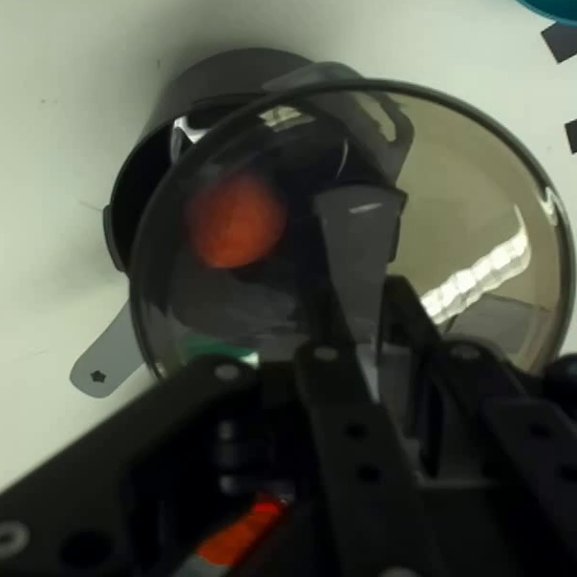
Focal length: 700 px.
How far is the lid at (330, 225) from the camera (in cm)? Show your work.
Actual size ≈ 10.7 cm
Endpoints: (139, 229), (565, 222)
Size in pixels = √((565 - 139)² + (229 - 222)²) = 426 px
Distance from the camera = focal length × actual size / size in pixels = 700 × 10.7 / 426 = 17.6 cm
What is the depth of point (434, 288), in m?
0.174
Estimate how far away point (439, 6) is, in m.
0.322
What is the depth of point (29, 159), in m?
0.364
